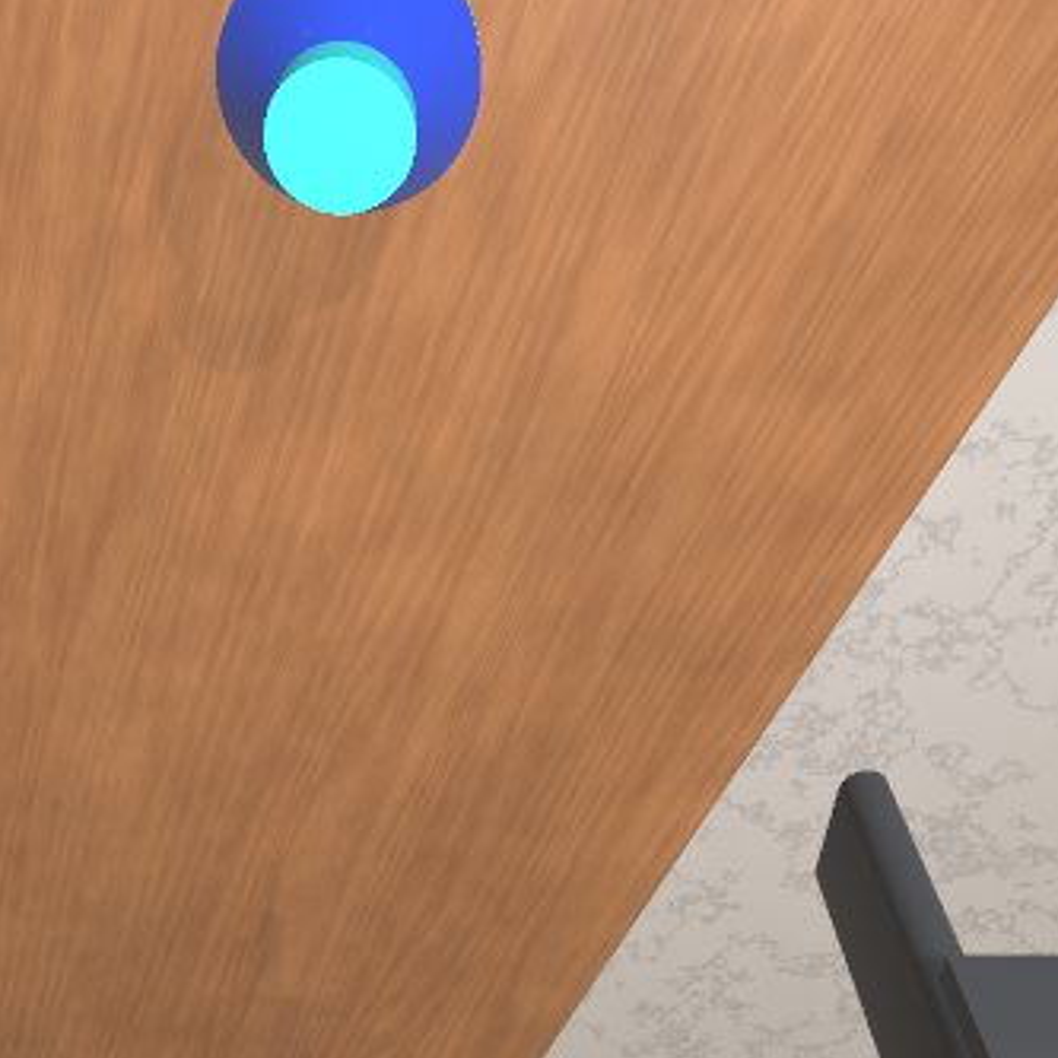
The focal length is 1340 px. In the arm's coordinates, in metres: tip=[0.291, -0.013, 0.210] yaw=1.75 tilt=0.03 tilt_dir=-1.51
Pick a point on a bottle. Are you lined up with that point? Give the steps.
Bottle: at (354, 46)
Where the gripper would land: (349, 194)
Offset right in the image ≈ 0.001 m
Offset up in the image ≈ 0.026 m
Image right, in the arm's axes = (cos(yaw), sin(yaw)) = (cos(1.75), sin(1.75)) = (-0.178, 0.984)
Image up, in the arm's axes = (-sin(yaw), cos(yaw)) = (-0.984, -0.178)
Move = offset right × image right + offset up × image up = 0.001 × (-0.178, 0.984) + 0.026 × (-0.984, -0.178) = (-0.026, -0.004) m
New position = tip + move = (0.291, -0.013) + (-0.026, -0.004) = (0.265, -0.017) m
Distance to move = √((-0.026)² + (-0.004)²) = 0.026 m
Lined up (within 0.02 m)? 0.026 ≥ 0.02, so no
